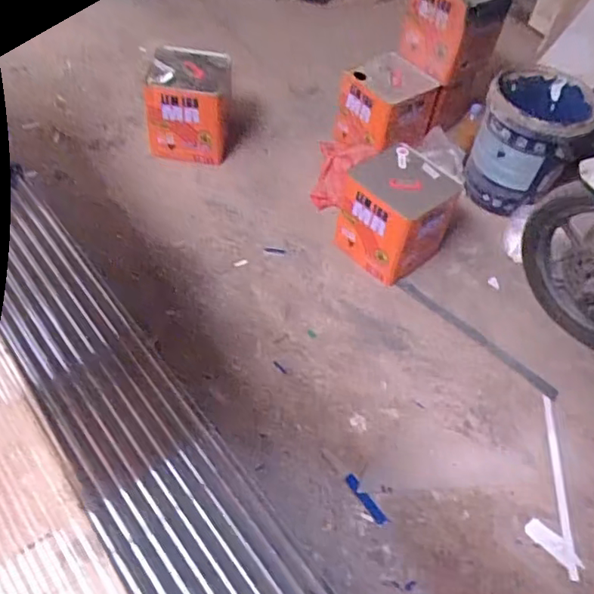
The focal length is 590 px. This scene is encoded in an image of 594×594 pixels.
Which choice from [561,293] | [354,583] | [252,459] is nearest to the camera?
[354,583]

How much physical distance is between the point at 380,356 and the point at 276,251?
0.41 m

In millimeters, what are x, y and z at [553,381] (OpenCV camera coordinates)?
(640, 210, 1480)

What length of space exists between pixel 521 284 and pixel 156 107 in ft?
3.76

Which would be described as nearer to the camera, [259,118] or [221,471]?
[221,471]

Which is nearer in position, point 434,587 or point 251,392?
point 434,587

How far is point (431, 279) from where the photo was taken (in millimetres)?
1639

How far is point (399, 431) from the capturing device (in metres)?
1.36

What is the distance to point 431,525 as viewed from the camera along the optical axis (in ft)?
4.01

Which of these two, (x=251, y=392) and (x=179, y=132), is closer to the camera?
(x=251, y=392)

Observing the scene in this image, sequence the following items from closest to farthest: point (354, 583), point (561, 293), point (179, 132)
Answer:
point (354, 583) < point (561, 293) < point (179, 132)

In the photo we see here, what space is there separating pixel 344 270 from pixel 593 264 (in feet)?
1.99

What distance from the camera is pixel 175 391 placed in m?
1.30

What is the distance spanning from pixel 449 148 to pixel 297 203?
0.50 m

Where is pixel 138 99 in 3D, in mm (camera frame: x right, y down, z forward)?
(-528, -658, 1976)

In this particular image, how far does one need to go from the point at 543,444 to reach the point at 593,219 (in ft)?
1.86

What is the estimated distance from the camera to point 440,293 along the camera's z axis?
162.6 centimetres

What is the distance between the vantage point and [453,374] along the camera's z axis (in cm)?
145.8

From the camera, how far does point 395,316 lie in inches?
61.34

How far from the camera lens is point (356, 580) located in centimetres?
114.1

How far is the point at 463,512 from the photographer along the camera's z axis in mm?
1244

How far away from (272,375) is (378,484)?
1.118 feet

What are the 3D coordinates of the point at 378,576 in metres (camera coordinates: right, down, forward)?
(0.159, 0.544, 1.152)
